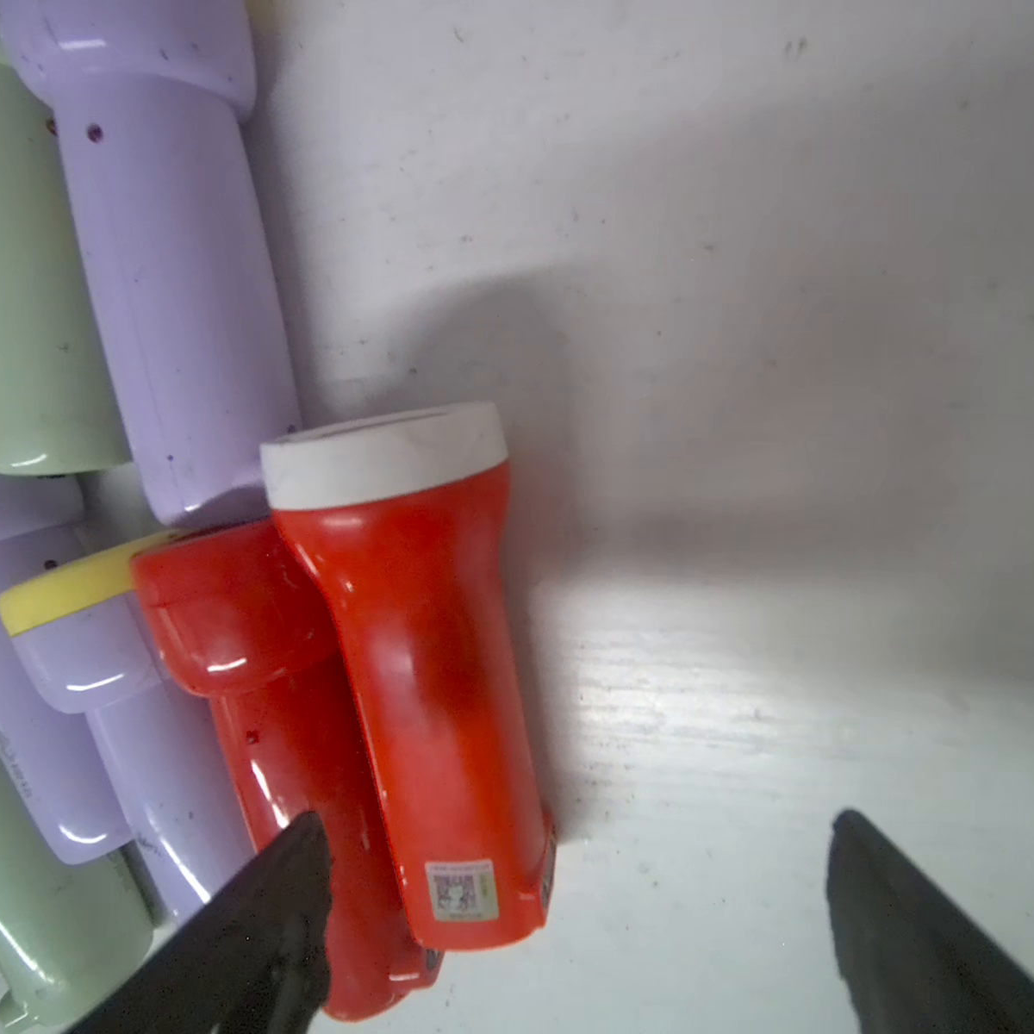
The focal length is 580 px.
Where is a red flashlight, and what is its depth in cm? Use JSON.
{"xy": [391, 489], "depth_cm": 10.4}
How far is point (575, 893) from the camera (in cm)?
15.9
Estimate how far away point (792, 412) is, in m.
0.121
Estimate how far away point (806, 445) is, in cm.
12.2
